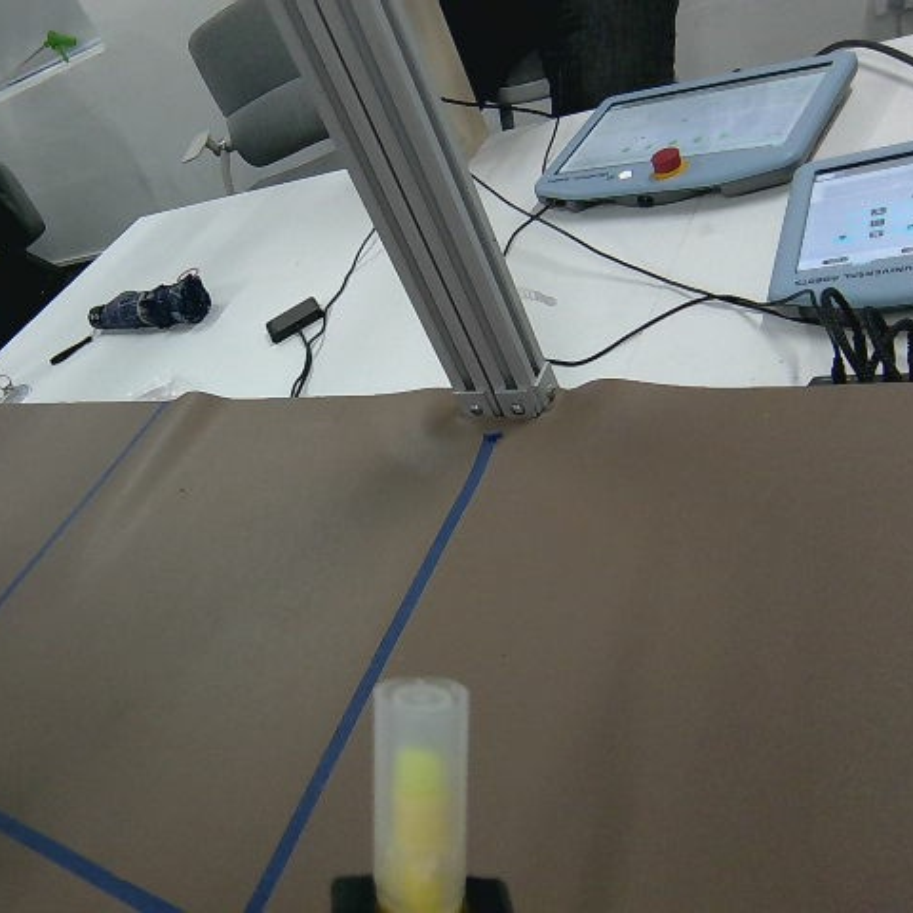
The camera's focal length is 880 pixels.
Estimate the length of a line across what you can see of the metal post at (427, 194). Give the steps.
Actual size ≈ 6.5 cm
Endpoints: (373, 221), (469, 175)
Apparent size = √((469 - 373)² + (221 - 175)²) = 106 px
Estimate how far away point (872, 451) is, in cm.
46.6
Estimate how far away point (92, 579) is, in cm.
72.0
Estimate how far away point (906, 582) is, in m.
0.406
